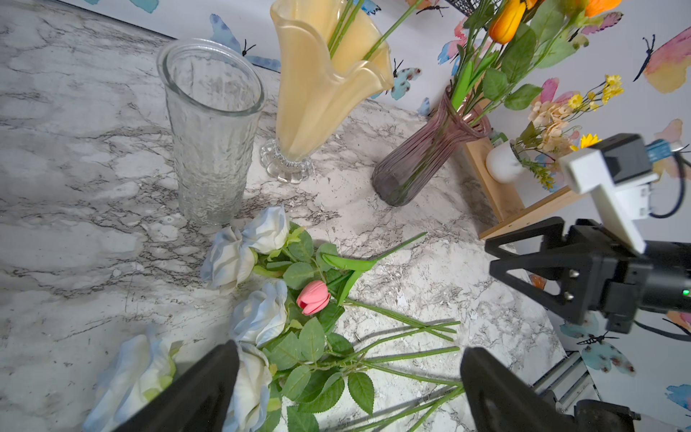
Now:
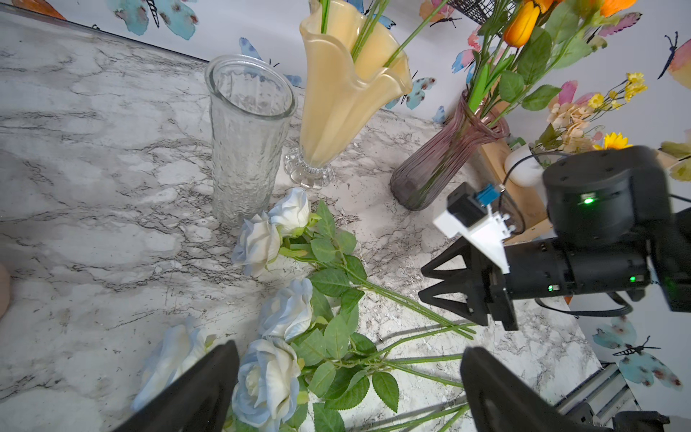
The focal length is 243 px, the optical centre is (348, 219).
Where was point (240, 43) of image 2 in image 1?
[211, 19]
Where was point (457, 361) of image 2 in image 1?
[434, 357]
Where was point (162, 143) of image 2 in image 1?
[120, 130]
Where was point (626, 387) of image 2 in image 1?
[587, 373]
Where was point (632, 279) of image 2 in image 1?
moved
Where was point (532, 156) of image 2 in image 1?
[513, 153]
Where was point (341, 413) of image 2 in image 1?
[316, 415]
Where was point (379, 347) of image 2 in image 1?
[356, 347]
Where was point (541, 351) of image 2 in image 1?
[512, 343]
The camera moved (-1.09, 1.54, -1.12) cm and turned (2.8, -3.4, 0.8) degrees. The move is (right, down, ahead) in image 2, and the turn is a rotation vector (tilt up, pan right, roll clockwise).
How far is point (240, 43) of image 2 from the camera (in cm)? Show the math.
Same point in image 1: (211, 19)
Lens distortion: small, but non-square pixels can throw off triangulation
Depth by eye: about 47.6 cm
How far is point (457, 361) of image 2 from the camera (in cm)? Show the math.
Same point in image 1: (434, 357)
Lens distortion: small, but non-square pixels can throw off triangulation
Depth by eye: about 40.4 cm
